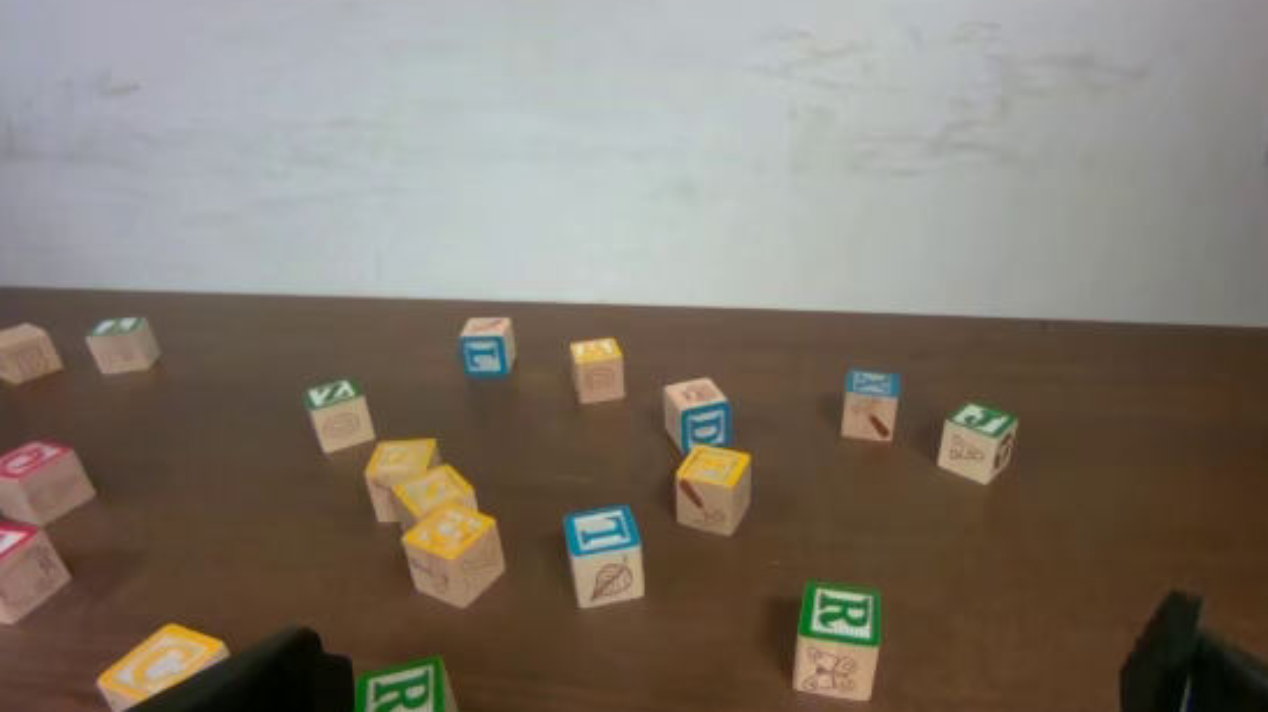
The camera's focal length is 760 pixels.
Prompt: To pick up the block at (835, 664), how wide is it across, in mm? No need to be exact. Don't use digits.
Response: thirty millimetres

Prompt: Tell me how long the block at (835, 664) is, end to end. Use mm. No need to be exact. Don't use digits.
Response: forty-two millimetres

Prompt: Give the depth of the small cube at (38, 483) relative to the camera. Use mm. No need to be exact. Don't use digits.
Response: three hundred eighty-four millimetres

